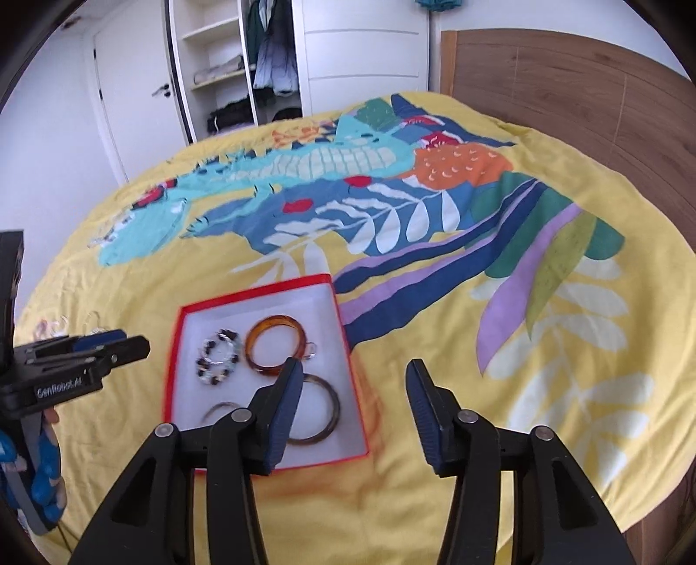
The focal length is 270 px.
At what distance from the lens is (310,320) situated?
31.2 centimetres

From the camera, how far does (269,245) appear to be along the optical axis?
15.86 inches

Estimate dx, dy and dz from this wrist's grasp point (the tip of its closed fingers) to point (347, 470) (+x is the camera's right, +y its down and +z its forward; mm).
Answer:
(-7, 121, 77)

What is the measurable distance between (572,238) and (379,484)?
0.35m

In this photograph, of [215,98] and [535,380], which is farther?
[215,98]

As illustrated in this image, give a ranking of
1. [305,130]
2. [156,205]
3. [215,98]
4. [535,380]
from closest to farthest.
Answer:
[535,380] → [156,205] → [305,130] → [215,98]

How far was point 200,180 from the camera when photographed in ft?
2.12

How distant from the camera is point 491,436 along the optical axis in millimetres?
63

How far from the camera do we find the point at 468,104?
0.90 m

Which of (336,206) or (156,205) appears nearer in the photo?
(336,206)

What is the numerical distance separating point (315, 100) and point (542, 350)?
60.41 inches

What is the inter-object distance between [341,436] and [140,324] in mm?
351

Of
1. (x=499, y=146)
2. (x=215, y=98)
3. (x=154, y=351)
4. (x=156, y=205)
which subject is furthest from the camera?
(x=215, y=98)

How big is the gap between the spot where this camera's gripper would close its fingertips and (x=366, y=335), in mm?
163

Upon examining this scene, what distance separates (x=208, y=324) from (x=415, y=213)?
0.36 m

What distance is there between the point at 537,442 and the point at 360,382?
20.9cm

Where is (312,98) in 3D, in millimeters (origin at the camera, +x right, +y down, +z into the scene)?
(-229, -1086, 1171)

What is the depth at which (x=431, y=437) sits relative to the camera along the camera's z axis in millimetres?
73

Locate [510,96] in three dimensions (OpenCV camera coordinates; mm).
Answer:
(560, -716, 633)

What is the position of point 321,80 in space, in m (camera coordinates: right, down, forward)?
(-0.176, -1.167, 1.097)

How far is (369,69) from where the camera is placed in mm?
1081

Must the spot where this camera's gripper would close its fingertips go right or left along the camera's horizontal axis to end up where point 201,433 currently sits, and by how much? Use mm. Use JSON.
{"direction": "left", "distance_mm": 48}

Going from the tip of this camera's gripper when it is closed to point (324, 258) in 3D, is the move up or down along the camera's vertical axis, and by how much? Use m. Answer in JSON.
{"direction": "up", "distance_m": 0.088}

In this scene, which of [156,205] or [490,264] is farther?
[156,205]

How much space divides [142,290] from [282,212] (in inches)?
11.88

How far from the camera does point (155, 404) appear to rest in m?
0.24

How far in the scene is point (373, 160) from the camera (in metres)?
0.60
